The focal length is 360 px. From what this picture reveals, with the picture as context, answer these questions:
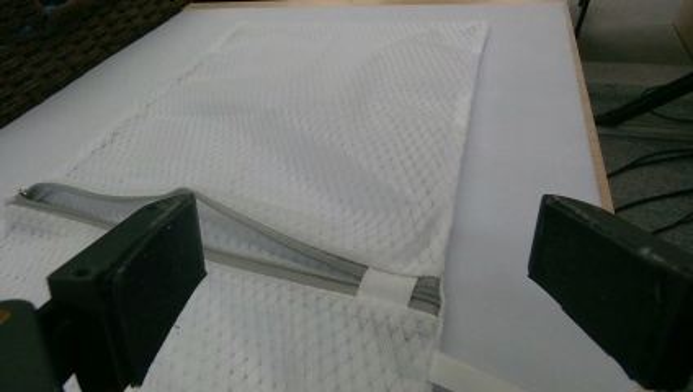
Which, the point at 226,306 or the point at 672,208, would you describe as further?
the point at 672,208

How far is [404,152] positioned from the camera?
230 mm

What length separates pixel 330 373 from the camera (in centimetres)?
14.2

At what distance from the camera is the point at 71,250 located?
0.209 meters

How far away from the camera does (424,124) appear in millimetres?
245

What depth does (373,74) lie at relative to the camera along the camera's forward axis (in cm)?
30.0

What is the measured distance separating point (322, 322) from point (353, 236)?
49mm

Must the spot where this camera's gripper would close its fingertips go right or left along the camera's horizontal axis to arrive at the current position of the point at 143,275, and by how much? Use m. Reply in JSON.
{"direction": "left", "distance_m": 0.047}

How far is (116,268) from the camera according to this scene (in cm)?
6.1

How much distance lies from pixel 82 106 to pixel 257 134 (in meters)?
0.206

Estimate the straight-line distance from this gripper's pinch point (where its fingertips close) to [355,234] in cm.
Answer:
7.8

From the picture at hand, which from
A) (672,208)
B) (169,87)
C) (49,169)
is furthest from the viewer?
(672,208)

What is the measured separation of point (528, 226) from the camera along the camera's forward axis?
0.181 m

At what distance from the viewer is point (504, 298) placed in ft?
0.517

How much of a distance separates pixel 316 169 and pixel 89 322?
177 mm

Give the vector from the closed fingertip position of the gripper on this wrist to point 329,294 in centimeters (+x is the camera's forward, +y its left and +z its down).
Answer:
(5.3, 1.7, 4.0)

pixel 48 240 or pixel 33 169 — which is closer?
pixel 48 240

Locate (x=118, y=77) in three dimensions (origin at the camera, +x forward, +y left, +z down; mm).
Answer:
(374, 241, -125)

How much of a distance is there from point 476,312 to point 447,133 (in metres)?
0.125

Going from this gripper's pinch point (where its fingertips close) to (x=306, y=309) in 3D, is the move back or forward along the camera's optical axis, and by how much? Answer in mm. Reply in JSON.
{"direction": "forward", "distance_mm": 50}

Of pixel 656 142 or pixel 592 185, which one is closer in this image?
pixel 592 185

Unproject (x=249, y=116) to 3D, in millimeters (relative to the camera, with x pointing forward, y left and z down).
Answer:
(279, 76, -62)

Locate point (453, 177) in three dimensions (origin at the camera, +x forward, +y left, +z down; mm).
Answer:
(210, -64, -11)

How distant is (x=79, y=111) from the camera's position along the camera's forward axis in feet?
1.091

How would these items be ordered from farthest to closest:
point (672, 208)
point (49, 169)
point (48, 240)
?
point (672, 208), point (49, 169), point (48, 240)

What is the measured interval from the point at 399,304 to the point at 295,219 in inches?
3.00

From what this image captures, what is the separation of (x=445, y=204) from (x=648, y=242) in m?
0.132
